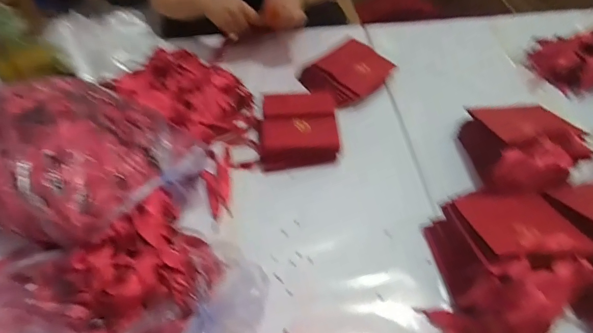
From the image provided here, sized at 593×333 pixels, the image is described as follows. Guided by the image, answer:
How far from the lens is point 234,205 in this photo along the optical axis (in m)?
0.662

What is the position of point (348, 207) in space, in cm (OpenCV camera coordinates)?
(8.8, 6.9, 64.1)

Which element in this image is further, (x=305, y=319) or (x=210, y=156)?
(x=210, y=156)

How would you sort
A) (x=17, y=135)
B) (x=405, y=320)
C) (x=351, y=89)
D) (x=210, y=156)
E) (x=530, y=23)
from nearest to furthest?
(x=405, y=320), (x=17, y=135), (x=210, y=156), (x=351, y=89), (x=530, y=23)

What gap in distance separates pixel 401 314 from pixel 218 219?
0.321 metres

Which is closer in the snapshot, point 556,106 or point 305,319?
point 305,319

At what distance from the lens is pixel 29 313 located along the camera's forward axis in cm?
47.2

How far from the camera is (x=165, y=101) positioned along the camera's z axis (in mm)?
752

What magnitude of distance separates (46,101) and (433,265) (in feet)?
2.190

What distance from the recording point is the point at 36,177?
1.766 ft

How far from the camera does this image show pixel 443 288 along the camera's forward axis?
1.815 ft

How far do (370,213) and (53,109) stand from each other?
0.538 m

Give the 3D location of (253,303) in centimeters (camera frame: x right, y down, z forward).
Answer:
(-6.1, 19.3, 53.8)

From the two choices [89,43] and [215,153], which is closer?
[215,153]

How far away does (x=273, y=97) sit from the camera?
30.28 inches

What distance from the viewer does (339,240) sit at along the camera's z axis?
61.5cm

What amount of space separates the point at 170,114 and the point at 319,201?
0.331m

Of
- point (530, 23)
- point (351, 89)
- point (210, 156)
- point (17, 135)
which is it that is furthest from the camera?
point (530, 23)

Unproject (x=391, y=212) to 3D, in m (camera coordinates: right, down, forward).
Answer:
(0.156, 0.076, 0.629)

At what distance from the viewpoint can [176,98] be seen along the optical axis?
77.1 cm

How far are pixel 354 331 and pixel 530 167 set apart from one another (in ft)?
1.163

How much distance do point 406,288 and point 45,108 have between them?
24.76 inches

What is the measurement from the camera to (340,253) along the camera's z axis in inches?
23.77
